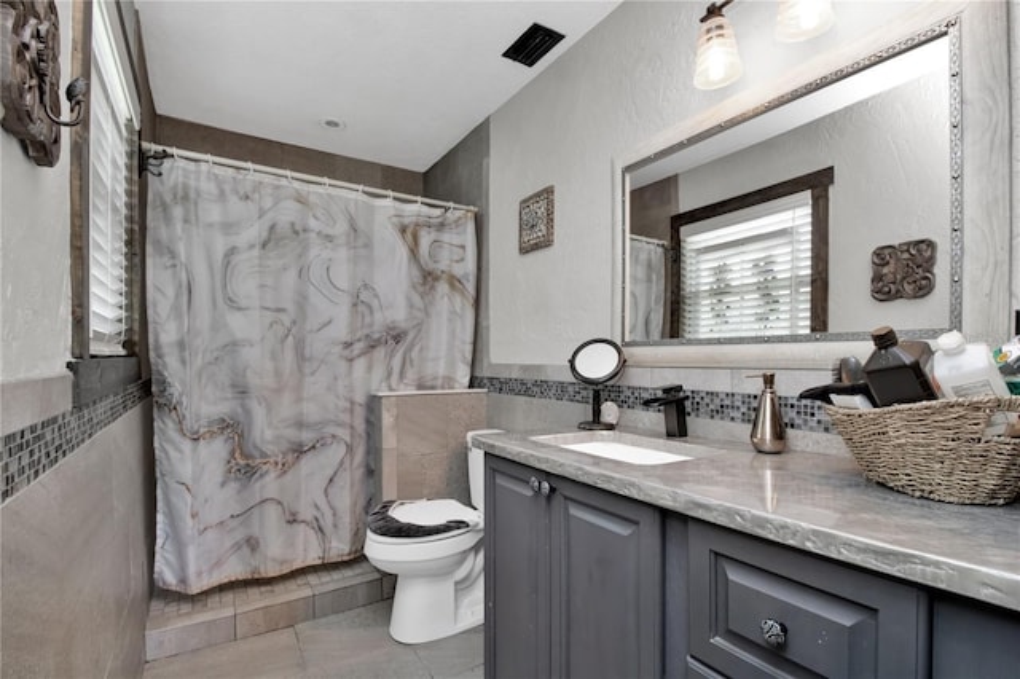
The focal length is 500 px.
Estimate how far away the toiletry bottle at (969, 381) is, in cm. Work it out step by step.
Edges: (947, 331), (994, 434)
Real size ≈ 17.7 cm
Size in pixels = √((994 - 947)² + (434 - 331)²) = 113 px
Distance from the camera = focal length × real size / size in pixels = 500 × 17.7 / 113 = 78.3 cm
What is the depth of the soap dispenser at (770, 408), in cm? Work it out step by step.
Edges: (769, 372), (769, 454)
Real size ≈ 20.2 cm
Size in pixels = 454 - 372 = 82 px
Distance from the camera = focal length × real size / size in pixels = 500 × 20.2 / 82 = 123.2 cm
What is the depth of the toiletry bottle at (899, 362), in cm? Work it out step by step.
Edges: (887, 327), (887, 406)
Real size ≈ 13.0 cm
Size in pixels = 406 - 327 = 79 px
Distance from the camera = focal length × real size / size in pixels = 500 × 13.0 / 79 = 82.3 cm
